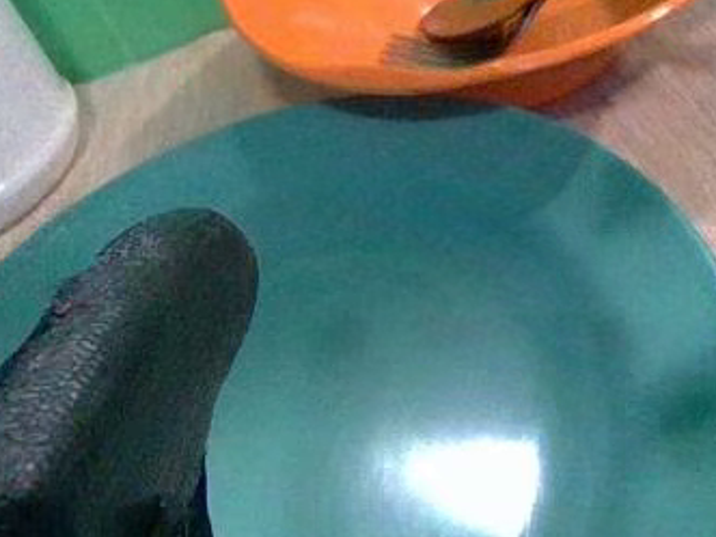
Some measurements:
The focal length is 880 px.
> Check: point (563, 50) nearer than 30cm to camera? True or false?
True
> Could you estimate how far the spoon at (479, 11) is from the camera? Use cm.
32.6
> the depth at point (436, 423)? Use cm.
23.2
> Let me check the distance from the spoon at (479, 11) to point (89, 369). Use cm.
28.4
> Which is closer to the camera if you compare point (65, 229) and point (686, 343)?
point (686, 343)
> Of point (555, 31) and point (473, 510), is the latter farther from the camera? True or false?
False
